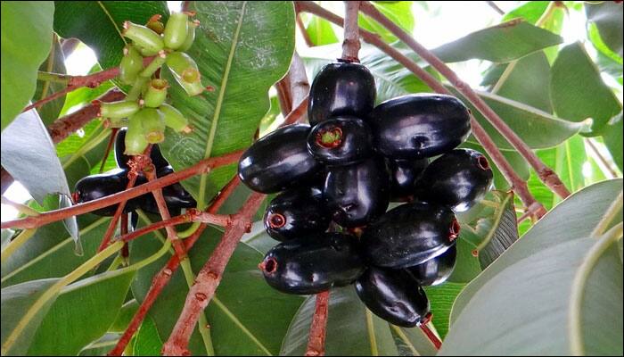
Physically, the oval black fruit at (313,263) is about 1 in in length.
The span of the green fruit cluster at (149,80) from edge to edge is 1 in.
In camera coordinates, the oval black fruit at (313,263) has a depth of 10 in.
When the unripe green fruit at (185,72) is compared to the green fruit cluster at (149,80), the one with the greater longest dimension is the green fruit cluster.
From the green fruit cluster at (149,80) to the oval black fruit at (313,263) it is 3 in.
